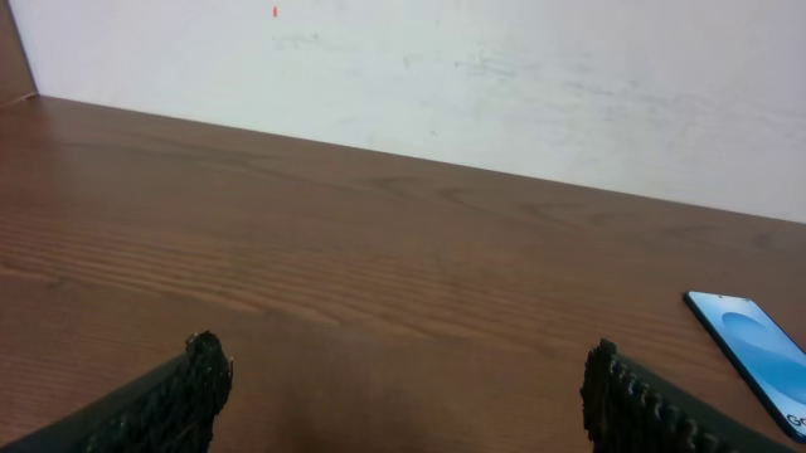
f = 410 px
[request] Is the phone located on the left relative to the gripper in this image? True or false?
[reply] false
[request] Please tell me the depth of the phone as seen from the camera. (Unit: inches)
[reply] 13.7 in
